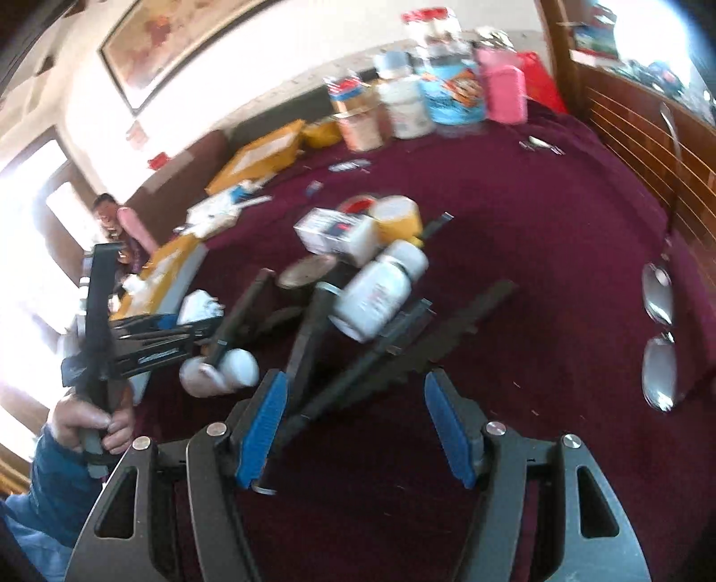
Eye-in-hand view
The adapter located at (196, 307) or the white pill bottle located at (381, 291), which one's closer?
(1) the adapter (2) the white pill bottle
(2) the white pill bottle
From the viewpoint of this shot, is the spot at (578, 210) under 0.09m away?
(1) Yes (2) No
(2) No
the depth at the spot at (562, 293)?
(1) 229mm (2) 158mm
(2) 158mm
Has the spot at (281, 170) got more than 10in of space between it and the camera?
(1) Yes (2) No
(1) Yes
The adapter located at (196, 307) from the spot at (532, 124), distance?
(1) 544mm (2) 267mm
(1) 544mm
